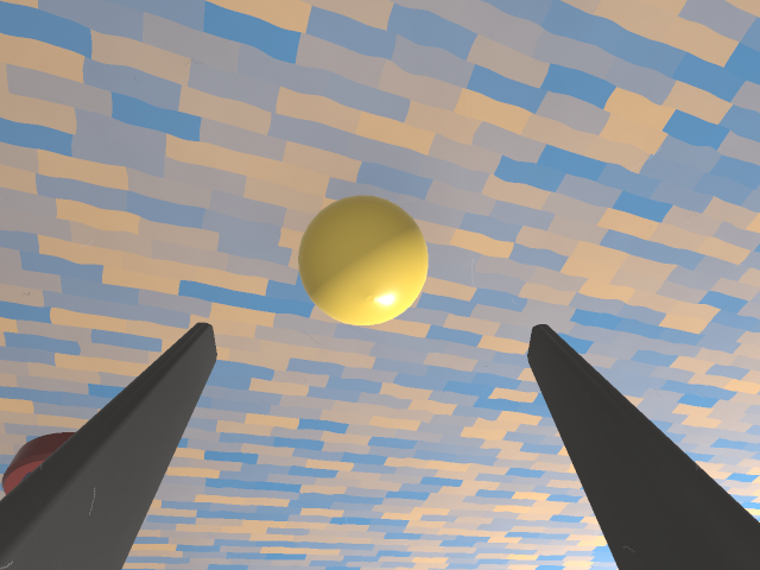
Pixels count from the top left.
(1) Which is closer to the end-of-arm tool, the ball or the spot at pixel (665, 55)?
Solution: The ball
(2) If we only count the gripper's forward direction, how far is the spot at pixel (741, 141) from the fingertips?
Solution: About 14.3 cm
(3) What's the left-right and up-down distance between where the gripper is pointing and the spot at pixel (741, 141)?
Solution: 21.1 cm right, 4.4 cm up
